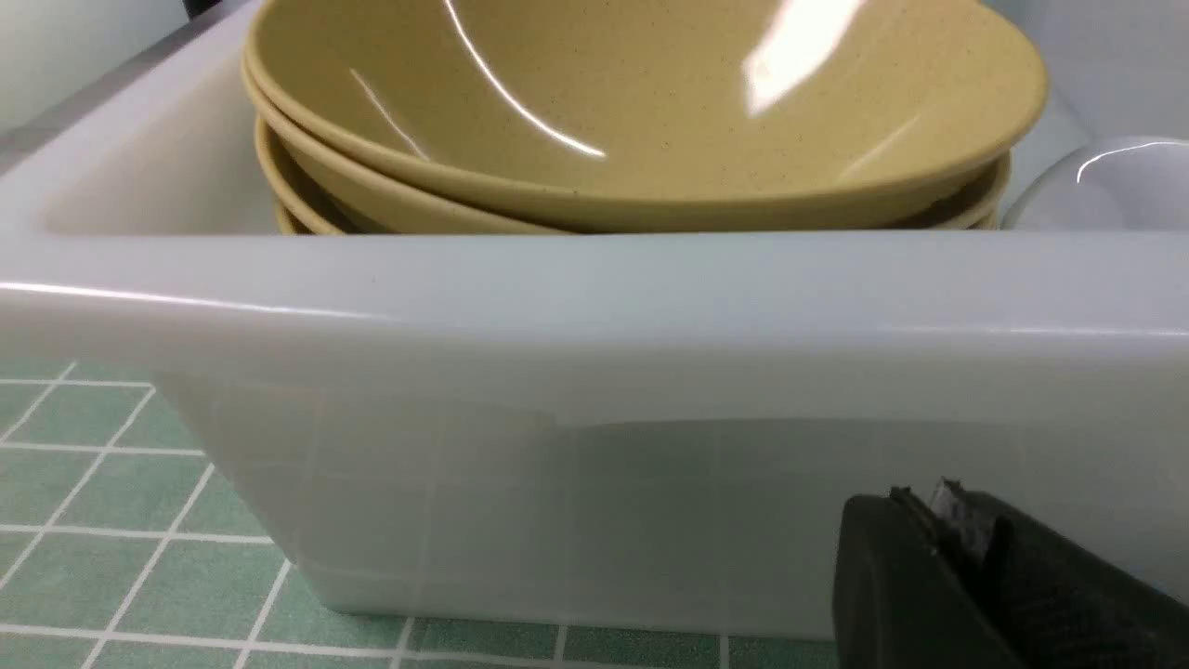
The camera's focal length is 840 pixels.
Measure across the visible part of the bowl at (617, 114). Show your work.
Real span: about 16.8 cm
Edge pixels: (288, 116), (1038, 116)
Apparent span = 1038 - 288 = 750 px
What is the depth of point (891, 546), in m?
0.101
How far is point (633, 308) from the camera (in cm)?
13.2
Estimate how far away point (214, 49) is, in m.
0.254
